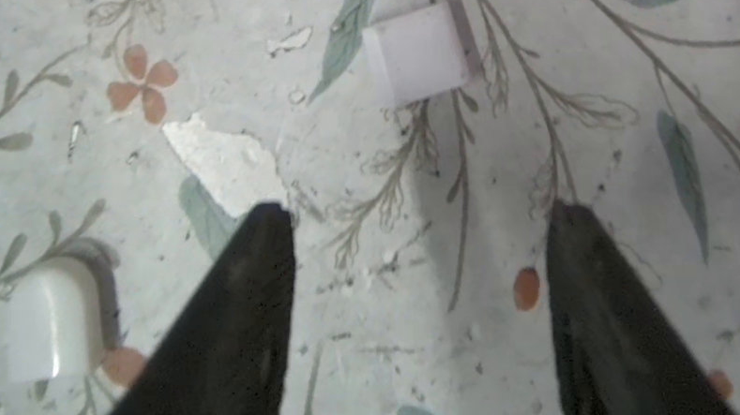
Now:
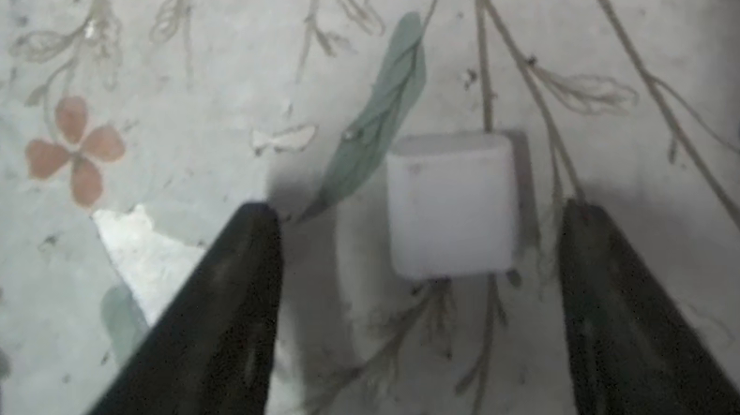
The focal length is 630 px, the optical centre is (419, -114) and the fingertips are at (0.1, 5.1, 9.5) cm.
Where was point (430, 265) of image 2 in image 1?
[408, 96]
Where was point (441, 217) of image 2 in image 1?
[406, 61]
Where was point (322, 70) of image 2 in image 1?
out of view
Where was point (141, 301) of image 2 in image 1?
[206, 185]
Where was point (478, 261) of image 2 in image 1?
[442, 86]
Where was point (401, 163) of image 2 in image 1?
[373, 30]
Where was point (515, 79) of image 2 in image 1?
out of view
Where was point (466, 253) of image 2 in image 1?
[432, 84]
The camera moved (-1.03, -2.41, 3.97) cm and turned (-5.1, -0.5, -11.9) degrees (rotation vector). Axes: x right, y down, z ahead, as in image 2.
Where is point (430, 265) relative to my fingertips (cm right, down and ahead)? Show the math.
Match in image 1: (408, 96)
Lens distortion: small
Corrected for the turn = (408, 96) rotated by (5.1, 0.5, 11.9) degrees = (377, 30)
Shift in y = 30 - 265 = -235 px
Pixels from centre = 30 - (-114) = 144 px
Depth = (focal length * move down - pixels from centre * move ahead) / shift = (630 * (-2.41) - 144 * 3.97) / (-235) = (-1518.3 - 571.68) / (-235) = -2089.98 / (-235) = 8.9 cm
Right of the camera ~ 0.2 cm
Down from the camera ~ 5.0 cm
Offset = (right, down, depth) - fingertips = (0.2, 5.0, 8.9) - (0.1, 5.1, 9.5) = (0.1, -0.1, -0.6) cm
Between the fingers? yes
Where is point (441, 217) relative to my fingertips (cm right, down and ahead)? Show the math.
Match in image 1: (406, 61)
Lens distortion: small
Corrected for the turn = (406, 61) rotated by (5.1, 0.5, 11.9) degrees = (382, -3)
Shift in y = -3 - 217 = -220 px
Pixels from centre = -3 - (-114) = 111 px
Depth = (focal length * move down - pixels from centre * move ahead) / shift = (630 * (-2.41) - 111 * 3.97) / (-220) = (-1518.3 - 440.67) / (-220) = -1958.97 / (-220) = 8.9 cm
Right of the camera ~ 0.3 cm
Down from the camera ~ 4.4 cm
Offset = (right, down, depth) - fingertips = (0.3, 4.4, 8.9) - (0.1, 5.1, 9.5) = (0.2, -0.7, -0.6) cm
Between the fingers? yes
